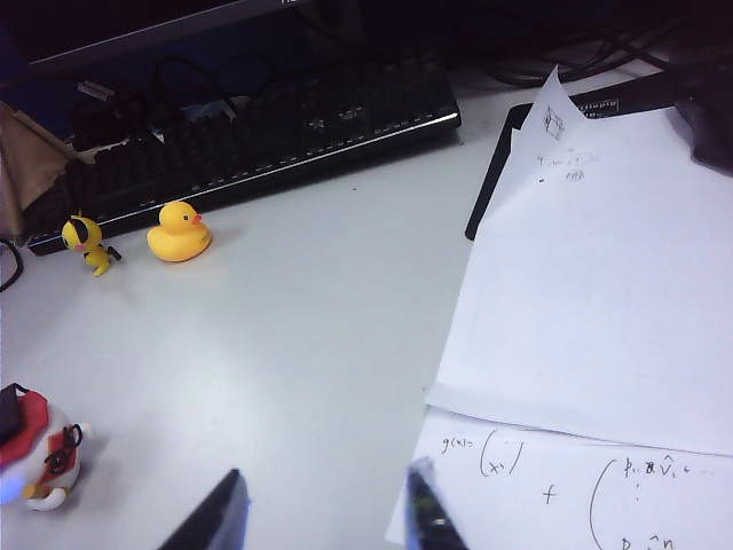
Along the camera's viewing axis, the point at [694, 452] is 20 cm out.
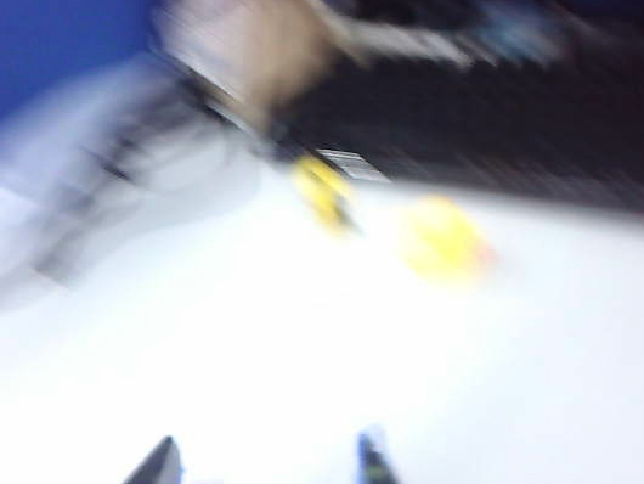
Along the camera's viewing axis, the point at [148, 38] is 53 cm out.
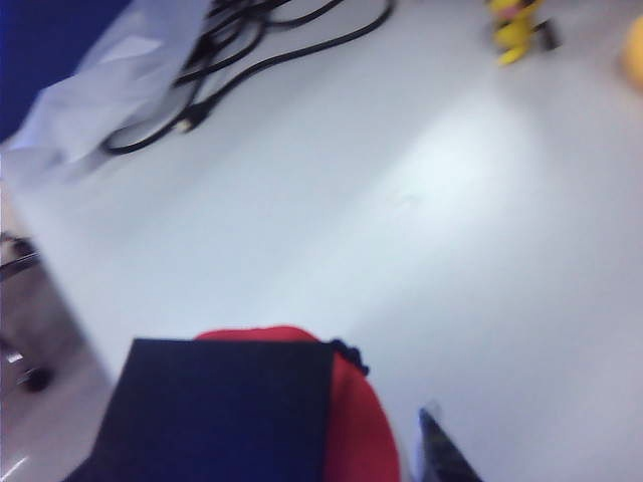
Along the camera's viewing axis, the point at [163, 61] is 33 cm out.
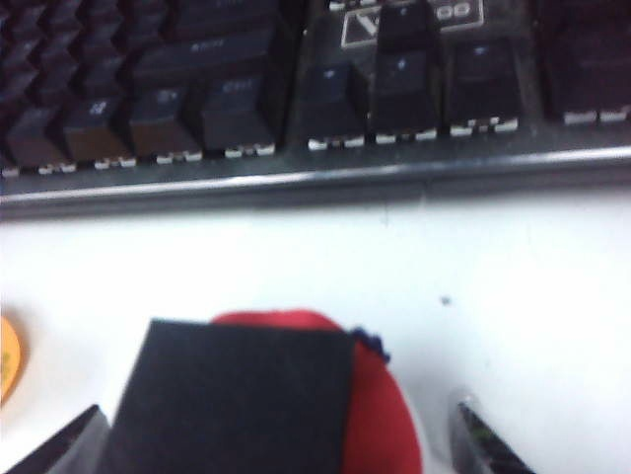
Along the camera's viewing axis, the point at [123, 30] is 16 cm out.
